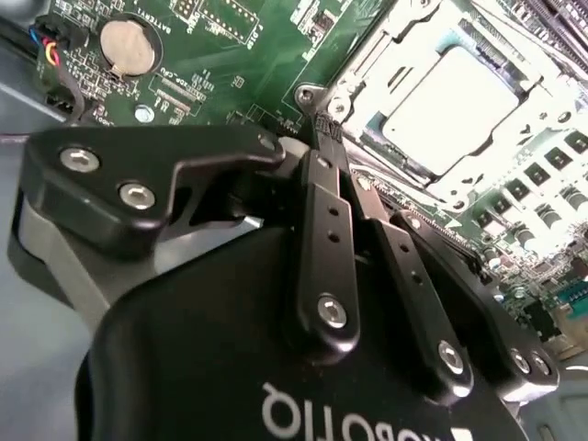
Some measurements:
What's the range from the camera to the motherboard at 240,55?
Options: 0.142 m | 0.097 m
0.142 m
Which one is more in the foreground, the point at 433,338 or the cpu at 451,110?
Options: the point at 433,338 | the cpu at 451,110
the point at 433,338
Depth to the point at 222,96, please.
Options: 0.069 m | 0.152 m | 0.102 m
0.152 m
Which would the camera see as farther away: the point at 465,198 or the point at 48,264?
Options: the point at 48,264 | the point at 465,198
the point at 465,198
